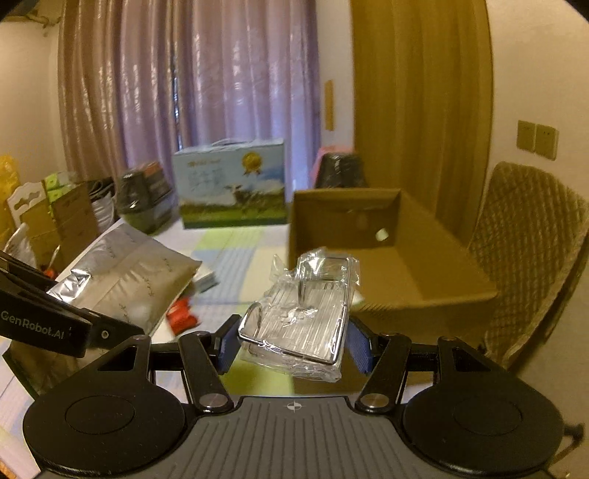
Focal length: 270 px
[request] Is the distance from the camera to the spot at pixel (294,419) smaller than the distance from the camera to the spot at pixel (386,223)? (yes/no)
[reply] yes
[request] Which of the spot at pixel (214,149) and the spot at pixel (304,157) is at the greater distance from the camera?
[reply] spot at pixel (304,157)
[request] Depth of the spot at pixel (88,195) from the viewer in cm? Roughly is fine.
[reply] 122
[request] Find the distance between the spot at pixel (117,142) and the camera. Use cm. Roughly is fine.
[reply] 138
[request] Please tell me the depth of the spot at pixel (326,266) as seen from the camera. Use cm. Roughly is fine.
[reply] 15
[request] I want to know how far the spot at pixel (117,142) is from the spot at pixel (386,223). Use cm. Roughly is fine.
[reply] 167
